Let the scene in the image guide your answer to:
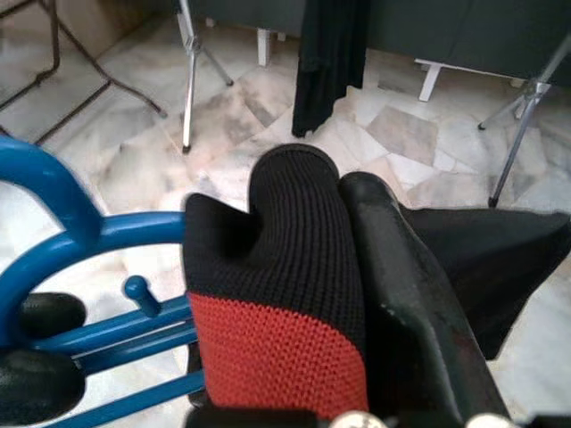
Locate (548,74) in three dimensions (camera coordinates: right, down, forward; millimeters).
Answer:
(727, -374, 995)

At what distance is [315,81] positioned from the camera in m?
1.122

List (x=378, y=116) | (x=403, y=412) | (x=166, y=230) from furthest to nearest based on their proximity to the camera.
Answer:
(x=378, y=116) > (x=166, y=230) > (x=403, y=412)

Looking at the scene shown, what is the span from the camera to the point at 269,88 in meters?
1.463

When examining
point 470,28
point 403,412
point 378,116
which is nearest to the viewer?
point 403,412

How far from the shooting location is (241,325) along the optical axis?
66 mm

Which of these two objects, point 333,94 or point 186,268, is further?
point 333,94

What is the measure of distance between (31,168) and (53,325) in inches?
2.59

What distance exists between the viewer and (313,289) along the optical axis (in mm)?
64

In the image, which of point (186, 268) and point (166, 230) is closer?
point (186, 268)

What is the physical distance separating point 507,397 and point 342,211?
101.4 cm

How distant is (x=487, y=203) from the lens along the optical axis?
1140mm

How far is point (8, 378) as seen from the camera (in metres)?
0.100

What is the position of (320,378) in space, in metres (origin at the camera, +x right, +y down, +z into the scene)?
(0.006, 0.031, 0.066)

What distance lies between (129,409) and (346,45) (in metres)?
1.213

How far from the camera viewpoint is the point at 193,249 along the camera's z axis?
7.1 centimetres

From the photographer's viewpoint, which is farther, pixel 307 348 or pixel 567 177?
pixel 567 177

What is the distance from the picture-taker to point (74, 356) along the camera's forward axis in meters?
0.117

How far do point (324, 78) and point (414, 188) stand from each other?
0.455m

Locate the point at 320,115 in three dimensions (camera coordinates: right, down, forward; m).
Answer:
(0.116, -0.318, 1.221)

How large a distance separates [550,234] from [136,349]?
162mm

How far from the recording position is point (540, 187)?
1181 mm

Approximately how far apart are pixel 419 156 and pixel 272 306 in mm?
1294
